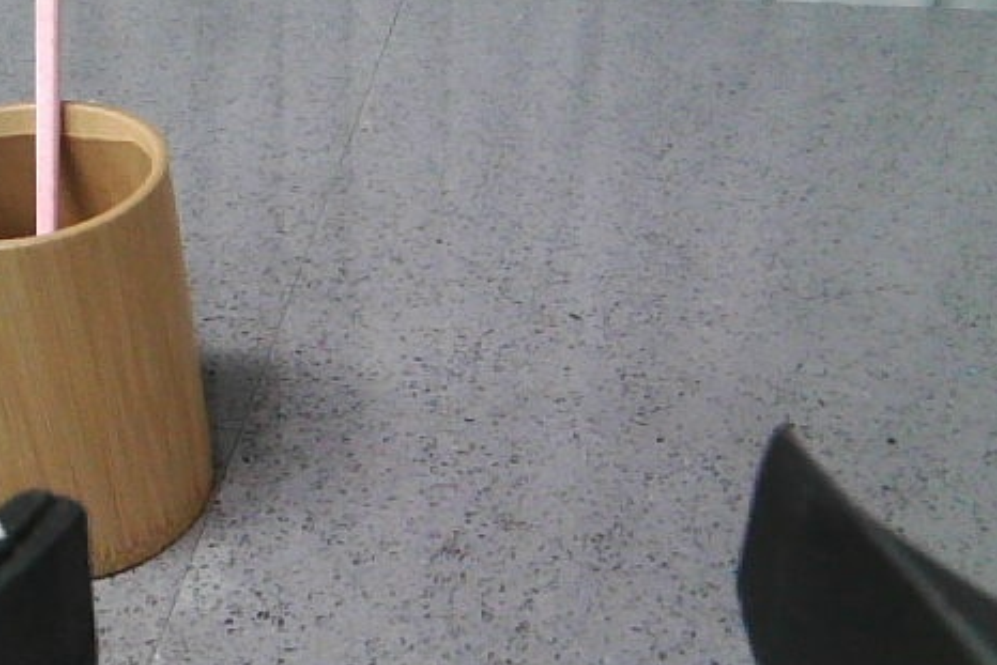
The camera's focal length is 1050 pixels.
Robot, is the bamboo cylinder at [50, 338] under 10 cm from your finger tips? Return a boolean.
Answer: false
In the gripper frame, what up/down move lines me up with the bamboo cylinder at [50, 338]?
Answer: 4.6 cm down
